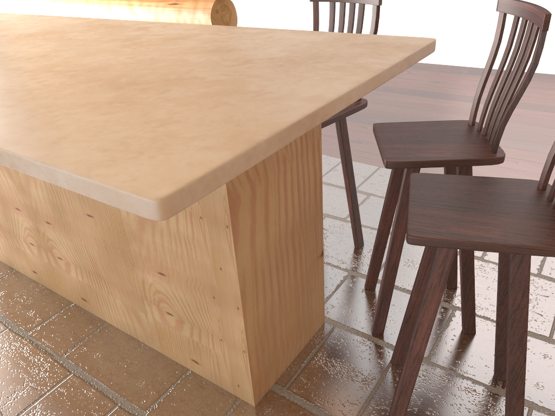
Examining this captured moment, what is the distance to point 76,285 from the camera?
7.66ft

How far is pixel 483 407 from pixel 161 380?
126 cm

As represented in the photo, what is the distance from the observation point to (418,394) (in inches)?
73.0

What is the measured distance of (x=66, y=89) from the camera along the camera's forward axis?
126 centimetres

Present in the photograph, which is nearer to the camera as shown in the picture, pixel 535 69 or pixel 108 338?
pixel 535 69

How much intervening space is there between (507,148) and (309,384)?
8.98 feet

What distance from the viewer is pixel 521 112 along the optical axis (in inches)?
173

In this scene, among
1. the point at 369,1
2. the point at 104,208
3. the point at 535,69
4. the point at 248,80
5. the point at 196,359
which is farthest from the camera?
the point at 369,1

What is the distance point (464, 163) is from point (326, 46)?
632 millimetres

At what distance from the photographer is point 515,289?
53.8 inches

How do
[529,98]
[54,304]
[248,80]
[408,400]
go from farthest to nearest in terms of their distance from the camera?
1. [529,98]
2. [54,304]
3. [408,400]
4. [248,80]

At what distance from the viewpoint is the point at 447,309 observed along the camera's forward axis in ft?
7.37

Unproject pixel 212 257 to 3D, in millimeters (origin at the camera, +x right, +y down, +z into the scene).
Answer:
(-211, 162, 1569)

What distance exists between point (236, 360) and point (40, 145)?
3.75 feet

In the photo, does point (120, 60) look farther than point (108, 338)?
No

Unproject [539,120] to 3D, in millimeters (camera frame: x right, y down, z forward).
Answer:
(2288, -766, 4205)

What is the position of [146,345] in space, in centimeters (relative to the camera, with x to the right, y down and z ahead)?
(-59, 62, 216)

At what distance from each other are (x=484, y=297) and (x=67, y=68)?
2.02 metres

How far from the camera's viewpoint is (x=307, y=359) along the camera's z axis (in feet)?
6.68

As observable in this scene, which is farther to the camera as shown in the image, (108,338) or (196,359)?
(108,338)

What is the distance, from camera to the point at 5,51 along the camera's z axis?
177 centimetres

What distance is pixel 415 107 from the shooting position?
4695mm

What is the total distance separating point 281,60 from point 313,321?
1.18 m
